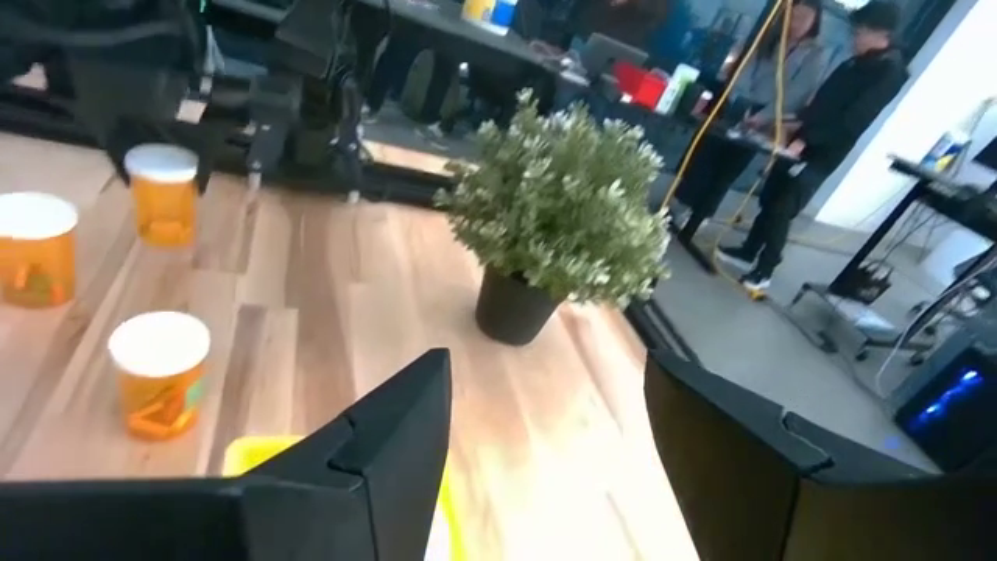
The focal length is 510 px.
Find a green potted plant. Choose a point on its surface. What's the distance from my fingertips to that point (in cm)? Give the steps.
Where the fingertips would meet: pixel (557, 367), depth ≈ 10.9 cm
Green potted plant: pixel (555, 225), depth ≈ 39.3 cm
Forward = object depth - fingertip depth = 39.3 - 10.9 = 28.4 cm
Right of the fingertips ≈ 2.6 cm
Down from the fingertips ≈ -6.2 cm
Total distance = sqrt(forward^2 + right^2 + down^2) = sqrt(28.4^2 + 2.6^2 + (-6.2)^2) = 29.2 cm
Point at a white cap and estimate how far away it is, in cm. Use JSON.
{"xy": [161, 342], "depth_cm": 27.6}
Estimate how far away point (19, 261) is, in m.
0.317
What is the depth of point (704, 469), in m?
0.080
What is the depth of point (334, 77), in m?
0.513
